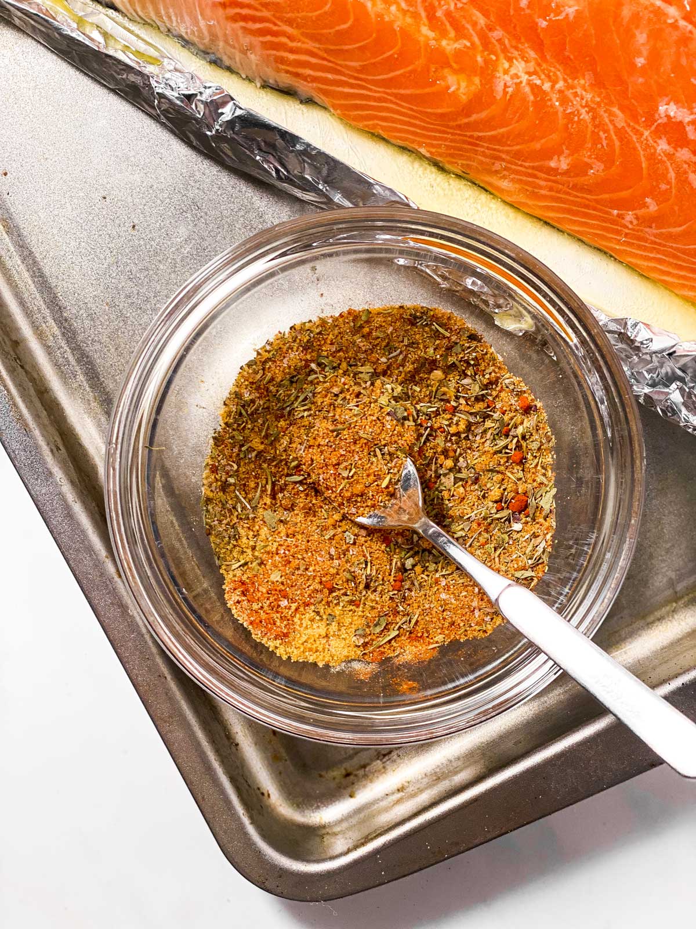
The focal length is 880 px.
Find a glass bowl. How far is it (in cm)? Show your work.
Location: (336, 285)
Opposite edges: (147, 620), (581, 304)
Size in pixels = sqrt((581 - 147)^2 + (620 - 304)^2) = 537 px
Actual size: about 11.7 cm
Depth = focal length * actual size / size in pixels = 880 * 11.7 / 537 = 19.2 cm
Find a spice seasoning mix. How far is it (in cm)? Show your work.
Location: (354, 462)
Opposite edges: (262, 640), (479, 337)
Size in pixels = sqrt((479 - 262)^2 + (640 - 337)^2) = 373 px
Actual size: about 8.1 cm
Depth = focal length * actual size / size in pixels = 880 * 8.1 / 373 = 19.1 cm
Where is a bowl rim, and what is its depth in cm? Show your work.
Location: (145, 396)
Opposite edges: (108, 492), (642, 444)
Size in pixels = sqrt((642 - 108)^2 + (492 - 444)^2) = 536 px
Actual size: about 11.3 cm
Depth = focal length * actual size / size in pixels = 880 * 11.3 / 536 = 18.6 cm
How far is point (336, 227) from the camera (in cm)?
18.5
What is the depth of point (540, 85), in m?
0.175
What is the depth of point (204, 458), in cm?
19.4
